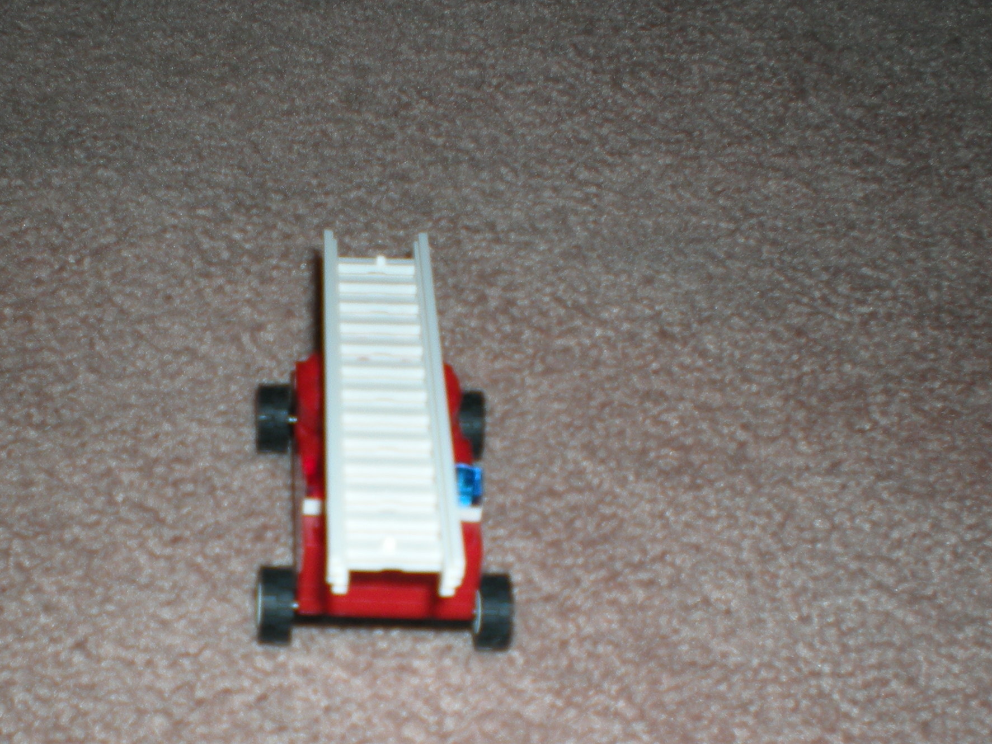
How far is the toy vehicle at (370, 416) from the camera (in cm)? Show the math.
Opposite edges: (419, 236), (416, 624)
True span ≈ 7.4 cm
Span in the image = √((419 − 416)² + (624 − 236)²) = 388 px
Focal length ≈ 1890 px
Distance = focal length × true span / span in the image = 1890 × 7.4 / 388 = 36.0 cm
